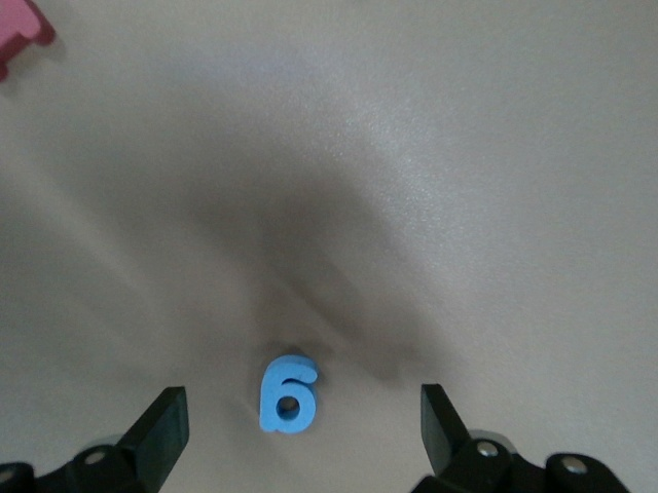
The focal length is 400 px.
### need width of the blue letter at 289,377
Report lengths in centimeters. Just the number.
2.2

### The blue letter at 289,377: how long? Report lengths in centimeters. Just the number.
3.4

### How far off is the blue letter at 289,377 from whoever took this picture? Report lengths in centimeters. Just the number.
16.6

